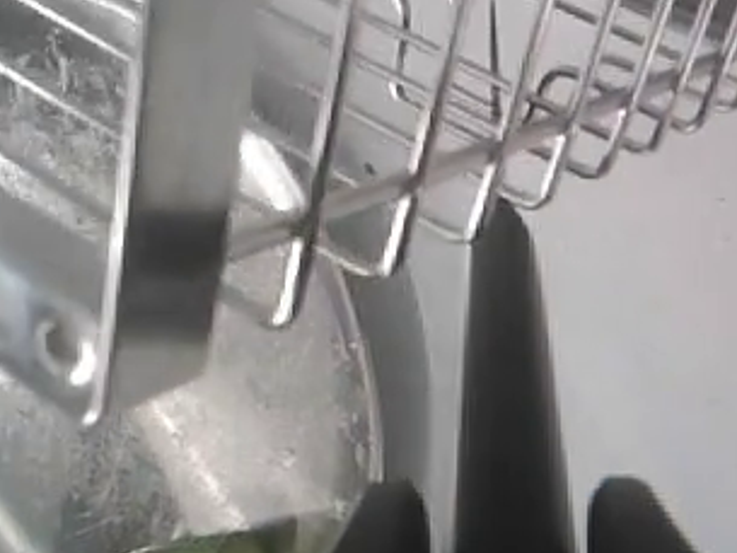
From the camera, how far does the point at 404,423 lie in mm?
359

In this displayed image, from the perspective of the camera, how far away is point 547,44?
0.310 metres

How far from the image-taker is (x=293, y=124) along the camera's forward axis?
36.6 cm

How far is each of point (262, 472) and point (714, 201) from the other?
181 mm

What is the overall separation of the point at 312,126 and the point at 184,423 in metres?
0.119

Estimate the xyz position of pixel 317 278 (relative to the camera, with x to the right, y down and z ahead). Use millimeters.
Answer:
(-15, 1, 370)

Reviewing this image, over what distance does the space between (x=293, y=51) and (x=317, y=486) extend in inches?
5.37

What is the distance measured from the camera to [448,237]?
13.08 inches

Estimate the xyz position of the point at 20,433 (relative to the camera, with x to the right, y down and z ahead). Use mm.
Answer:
(-132, 60, 468)

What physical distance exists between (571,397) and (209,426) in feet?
0.456

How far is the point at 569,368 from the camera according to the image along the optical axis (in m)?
0.322

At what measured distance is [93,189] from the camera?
41.6 centimetres

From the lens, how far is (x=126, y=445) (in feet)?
1.421

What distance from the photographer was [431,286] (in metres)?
0.345

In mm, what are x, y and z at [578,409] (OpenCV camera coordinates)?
(58, 37, 322)

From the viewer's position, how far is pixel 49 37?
0.413 metres
